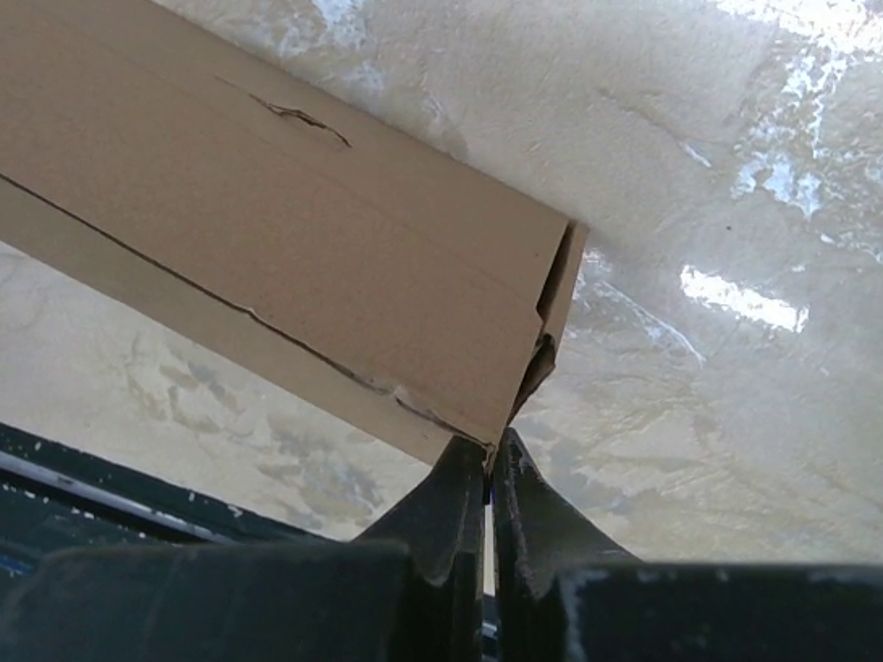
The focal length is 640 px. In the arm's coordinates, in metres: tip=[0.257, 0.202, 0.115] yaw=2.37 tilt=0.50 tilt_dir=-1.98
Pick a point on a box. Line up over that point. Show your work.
Box: pixel (372, 274)
Where the gripper would land: (544, 300)
Gap right in the picture ≈ -0.033 m
Gap up in the picture ≈ 0.032 m
Picture right, in the arm's axes = (cos(yaw), sin(yaw)) = (cos(2.37), sin(2.37)) = (-0.717, 0.697)
Picture up, in the arm's axes = (-sin(yaw), cos(yaw)) = (-0.697, -0.717)
Move = gap right · picture right + gap up · picture up = -0.033 · (-0.717, 0.697) + 0.032 · (-0.697, -0.717) = (0.001, -0.046) m
Goal = tip + move = (0.257, 0.202) + (0.001, -0.046) = (0.258, 0.156) m
Distance to move = √(0.001² + (-0.046)²) = 0.046 m
Lined up before the move (within 0.02 m)? 0.046 ≥ 0.02, so no
